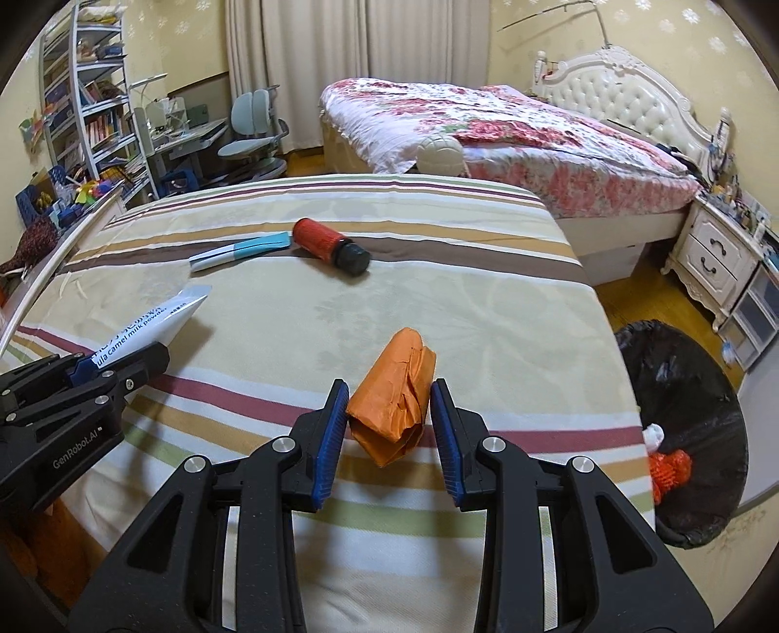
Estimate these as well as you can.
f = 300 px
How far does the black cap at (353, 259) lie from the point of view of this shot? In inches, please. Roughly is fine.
8
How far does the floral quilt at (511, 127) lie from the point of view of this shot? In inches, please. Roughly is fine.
24
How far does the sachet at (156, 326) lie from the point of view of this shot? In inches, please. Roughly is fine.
5
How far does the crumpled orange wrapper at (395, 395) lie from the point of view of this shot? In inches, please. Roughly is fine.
4
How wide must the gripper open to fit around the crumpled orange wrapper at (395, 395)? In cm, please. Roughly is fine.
3
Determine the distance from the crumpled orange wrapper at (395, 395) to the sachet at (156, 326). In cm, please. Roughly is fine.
14
